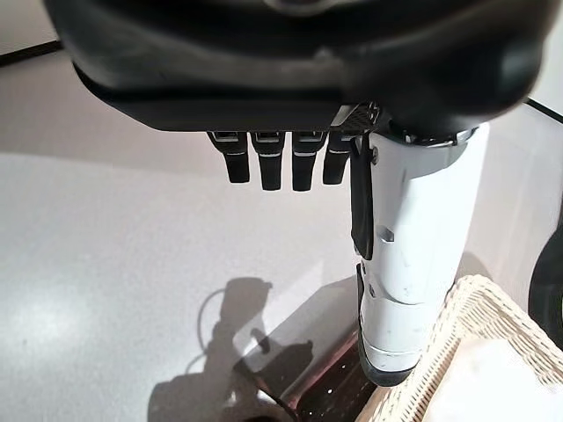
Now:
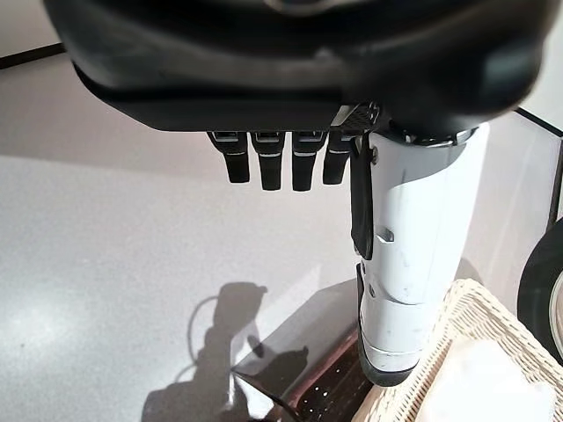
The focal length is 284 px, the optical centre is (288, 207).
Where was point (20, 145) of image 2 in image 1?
[20, 141]
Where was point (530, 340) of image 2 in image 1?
[544, 340]
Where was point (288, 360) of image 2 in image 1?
[293, 354]
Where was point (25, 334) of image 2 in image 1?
[28, 331]
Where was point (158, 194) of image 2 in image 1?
[159, 190]
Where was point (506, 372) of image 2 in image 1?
[517, 372]
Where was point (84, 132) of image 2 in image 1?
[85, 127]
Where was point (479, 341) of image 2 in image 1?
[489, 340]
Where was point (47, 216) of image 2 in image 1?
[47, 213]
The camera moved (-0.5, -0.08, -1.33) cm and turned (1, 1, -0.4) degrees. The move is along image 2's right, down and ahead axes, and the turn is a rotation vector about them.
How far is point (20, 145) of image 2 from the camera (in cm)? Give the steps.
Match in image 1: (20, 141)
Lens distortion: small
Corrected for the turn = (20, 141) rotated by (-1, -1, 0.4) degrees = (12, 143)
Shift in x = 12 − 20 = -8 px, too small to triangulate
Depth ≈ 70.5 cm
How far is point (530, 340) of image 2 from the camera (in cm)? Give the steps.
Match in image 1: (544, 340)
Lens distortion: small
Corrected for the turn = (544, 340) rotated by (-1, -1, 0.4) degrees = (536, 346)
Shift in x = 536 − 530 = 6 px, too small to triangulate
Depth ≈ 31.7 cm
